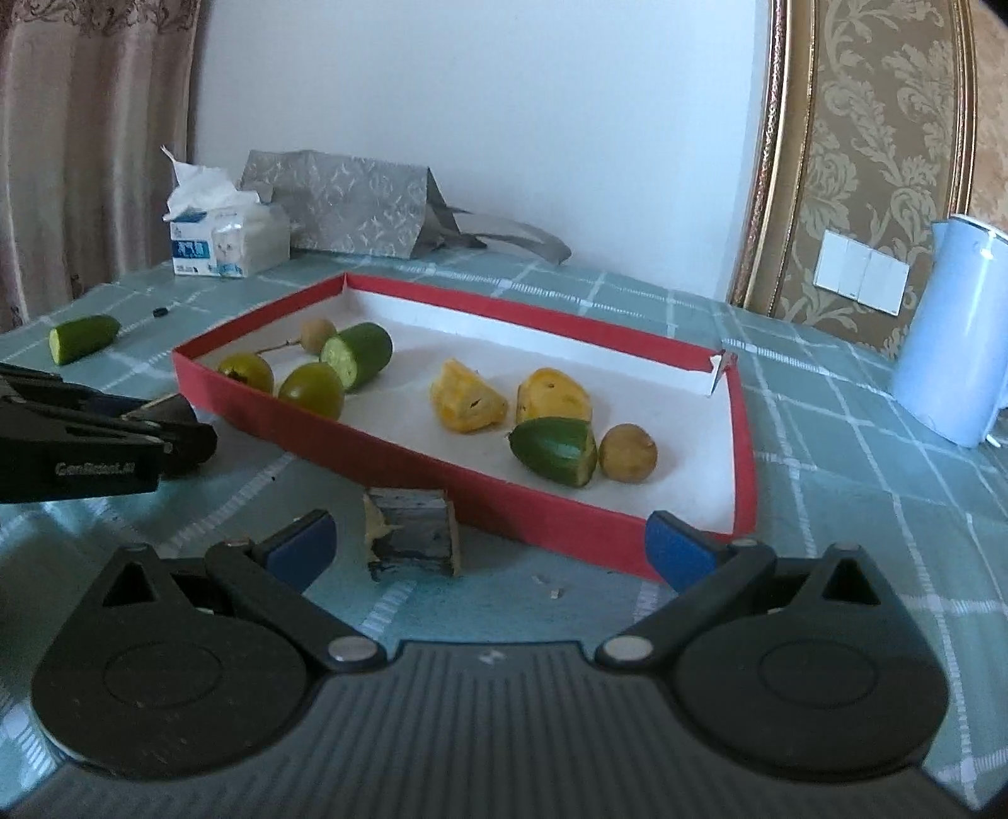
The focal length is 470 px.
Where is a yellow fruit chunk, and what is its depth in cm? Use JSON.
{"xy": [467, 405], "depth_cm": 24.3}
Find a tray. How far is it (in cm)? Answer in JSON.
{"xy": [663, 385], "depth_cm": 31.9}
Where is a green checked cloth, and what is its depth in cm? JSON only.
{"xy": [845, 467], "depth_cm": 25.8}
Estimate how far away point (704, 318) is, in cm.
49.7
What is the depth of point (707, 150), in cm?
63.0
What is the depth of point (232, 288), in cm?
43.6
